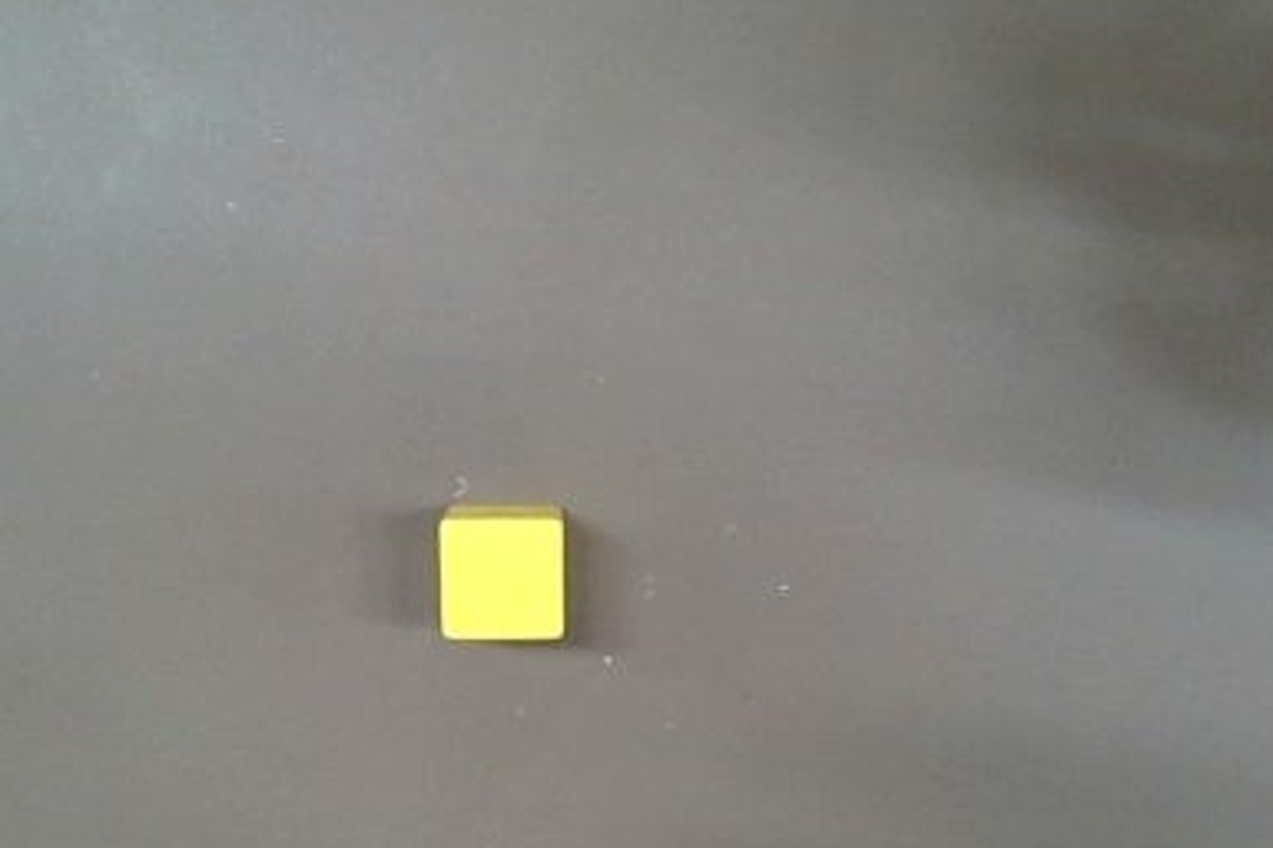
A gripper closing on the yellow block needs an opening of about 4.8 cm.
